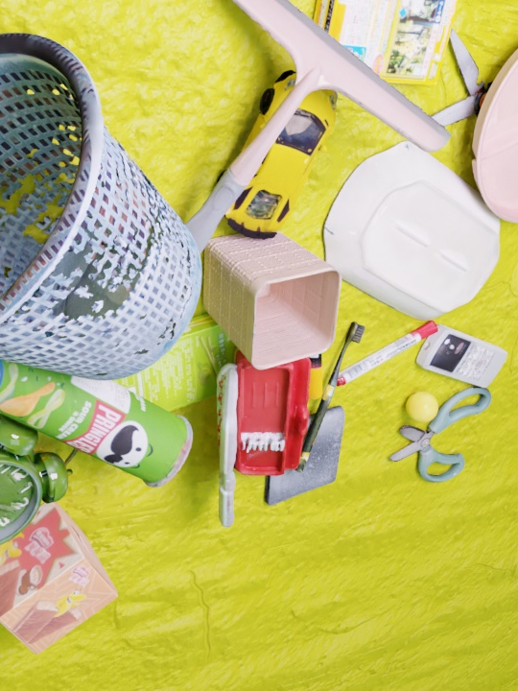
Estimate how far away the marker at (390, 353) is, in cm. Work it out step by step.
Opposite edges: (336, 382), (436, 324)
Real span across the line of sight ≈ 13.6 cm
Span in pixels = √((436 - 336)² + (382 - 324)²) = 116 px
Focal length ≈ 880 px
Depth = focal length × real span / span in pixels = 880 × 13.6 / 116 = 103.2 cm
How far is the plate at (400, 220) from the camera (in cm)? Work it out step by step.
Opposite edges: (342, 187), (485, 283)
Real span across the line of sight ≈ 18.8 cm
Span in pixels = √((485 - 342)² + (283 - 187)²) = 172 px
Depth = focal length × real span / span in pixels = 880 × 18.8 / 172 = 96.2 cm
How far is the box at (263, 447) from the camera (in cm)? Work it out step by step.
Opposite edges: (236, 354), (232, 523)
Real span across the line of sight ≈ 17.1 cm
Span in pixels = √((236 - 232)² + (523 - 354)²) = 169 px
Depth = focal length × real span / span in pixels = 880 × 17.1 / 169 = 89.0 cm
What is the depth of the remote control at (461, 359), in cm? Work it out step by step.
Opposite edges: (423, 343), (499, 371)
Real span across the line of sight ≈ 10.2 cm
Span in pixels = √((499 - 423)² + (371 - 343)²) = 81 px
Depth = focal length × real span / span in pixels = 880 × 10.2 / 81 = 110.8 cm
